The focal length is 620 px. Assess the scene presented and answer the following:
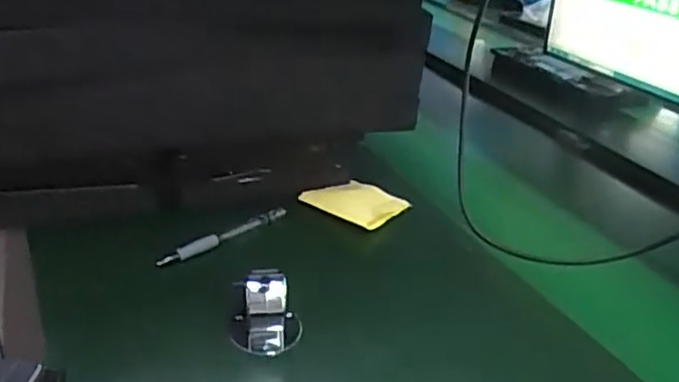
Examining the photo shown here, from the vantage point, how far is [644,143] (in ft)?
3.577

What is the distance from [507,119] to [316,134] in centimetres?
50.3

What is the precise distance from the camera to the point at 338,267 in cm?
56.7

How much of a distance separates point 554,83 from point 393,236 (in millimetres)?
690

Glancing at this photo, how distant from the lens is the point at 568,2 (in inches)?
37.91

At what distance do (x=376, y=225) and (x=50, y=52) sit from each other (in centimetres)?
31.7

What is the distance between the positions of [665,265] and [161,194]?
56.6 centimetres

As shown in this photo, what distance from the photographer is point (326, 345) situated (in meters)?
0.481

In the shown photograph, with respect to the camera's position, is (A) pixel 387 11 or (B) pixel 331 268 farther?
(B) pixel 331 268

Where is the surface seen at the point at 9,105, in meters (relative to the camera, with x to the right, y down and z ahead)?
(-0.239, -0.062, 0.445)

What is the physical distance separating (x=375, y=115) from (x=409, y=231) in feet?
0.383

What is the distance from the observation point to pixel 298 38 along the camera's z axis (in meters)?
0.487

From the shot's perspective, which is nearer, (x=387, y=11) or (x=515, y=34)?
(x=387, y=11)

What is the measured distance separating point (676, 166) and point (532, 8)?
737mm

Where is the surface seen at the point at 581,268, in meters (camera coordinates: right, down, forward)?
(0.199, 0.063, 0.505)

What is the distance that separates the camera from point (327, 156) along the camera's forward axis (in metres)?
0.625

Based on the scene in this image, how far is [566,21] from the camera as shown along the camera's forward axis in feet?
3.299

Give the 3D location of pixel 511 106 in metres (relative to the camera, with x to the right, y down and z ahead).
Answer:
(0.288, -0.141, 1.027)

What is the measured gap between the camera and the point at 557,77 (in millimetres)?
1145

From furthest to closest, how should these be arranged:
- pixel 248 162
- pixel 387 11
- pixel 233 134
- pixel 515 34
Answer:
pixel 515 34 > pixel 248 162 > pixel 233 134 > pixel 387 11

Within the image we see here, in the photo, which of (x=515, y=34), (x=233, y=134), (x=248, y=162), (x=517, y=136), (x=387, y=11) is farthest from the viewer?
(x=515, y=34)

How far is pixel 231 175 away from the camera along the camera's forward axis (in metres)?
0.618

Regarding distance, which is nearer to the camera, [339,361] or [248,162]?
[339,361]
